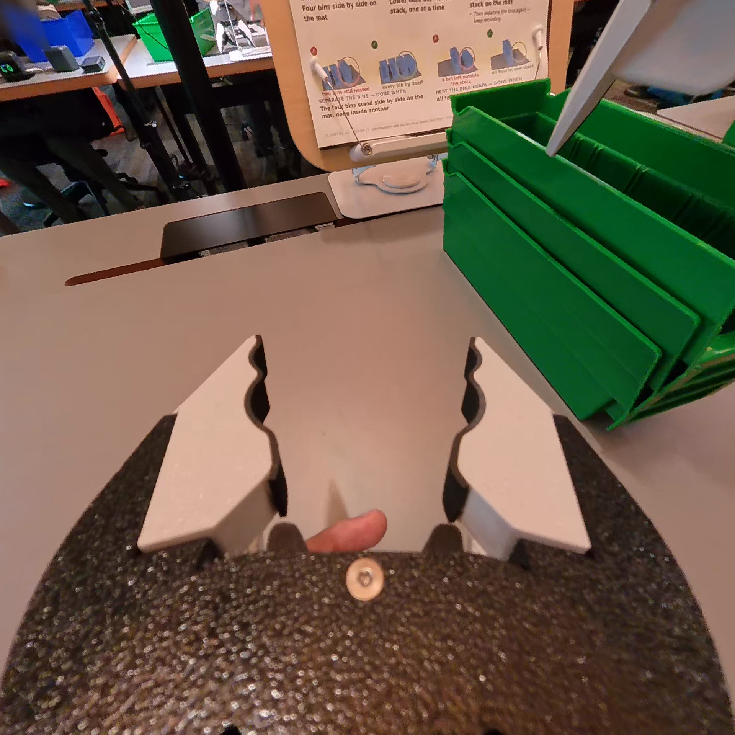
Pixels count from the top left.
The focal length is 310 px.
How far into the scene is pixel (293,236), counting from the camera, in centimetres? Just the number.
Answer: 45.6
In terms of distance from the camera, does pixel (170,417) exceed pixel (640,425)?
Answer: No
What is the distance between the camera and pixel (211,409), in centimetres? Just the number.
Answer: 9.0
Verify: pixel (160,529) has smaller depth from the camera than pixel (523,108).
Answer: Yes
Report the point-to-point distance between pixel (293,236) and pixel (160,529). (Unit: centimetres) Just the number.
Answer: 46.0
